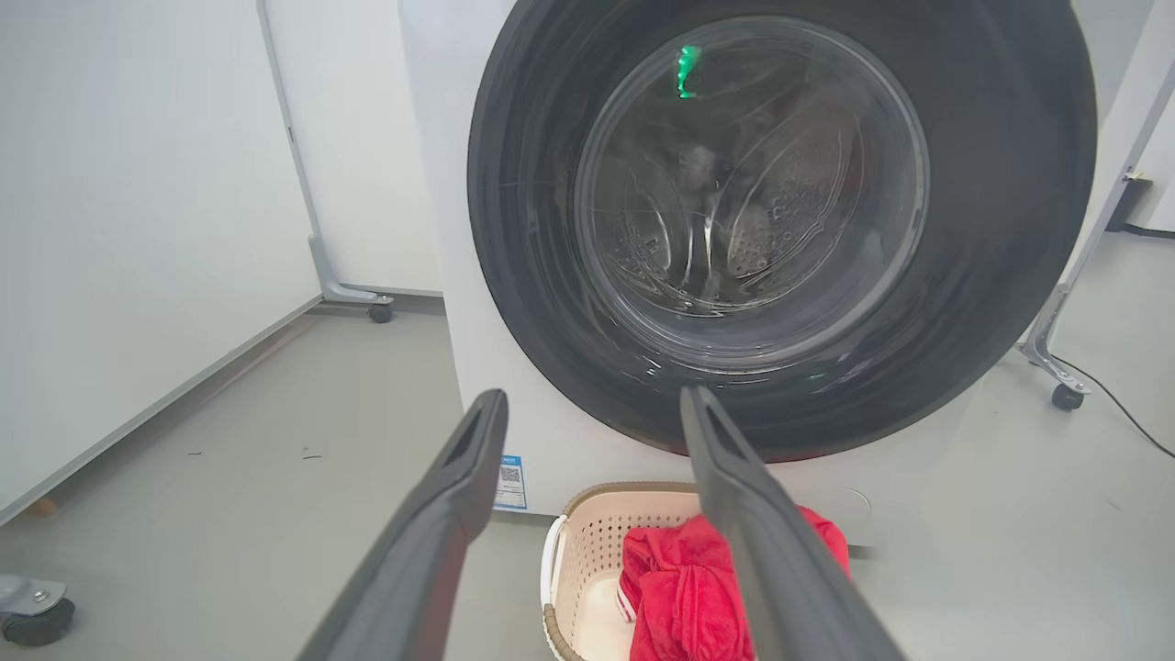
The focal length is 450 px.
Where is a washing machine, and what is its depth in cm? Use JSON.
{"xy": [760, 184], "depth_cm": 39.8}
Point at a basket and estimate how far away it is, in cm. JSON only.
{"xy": [613, 508], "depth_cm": 50.9}
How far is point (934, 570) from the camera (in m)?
0.566
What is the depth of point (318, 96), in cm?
89.4
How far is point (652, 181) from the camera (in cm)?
40.8
